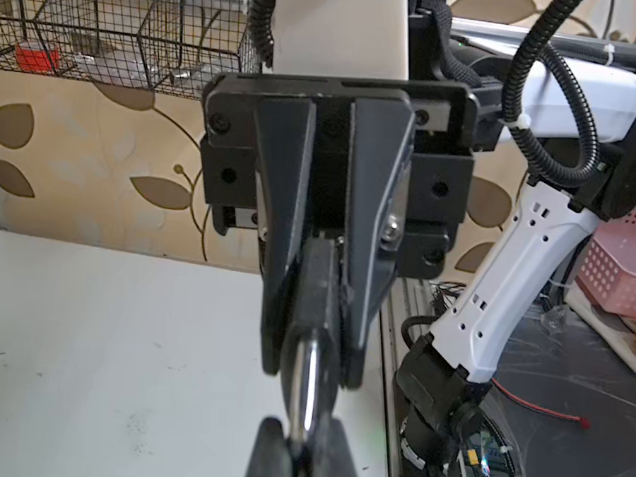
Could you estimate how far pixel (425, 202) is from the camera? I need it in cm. It's 17.6 cm away.
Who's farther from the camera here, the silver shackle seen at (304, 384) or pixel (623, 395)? Pixel (623, 395) lies farther out.
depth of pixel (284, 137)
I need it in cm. 14.0 cm from the camera.
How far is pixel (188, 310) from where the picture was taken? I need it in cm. Maybe 72.3 cm.
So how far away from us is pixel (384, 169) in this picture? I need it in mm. The camera is 132 mm from pixel (384, 169).
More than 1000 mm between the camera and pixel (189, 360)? No.
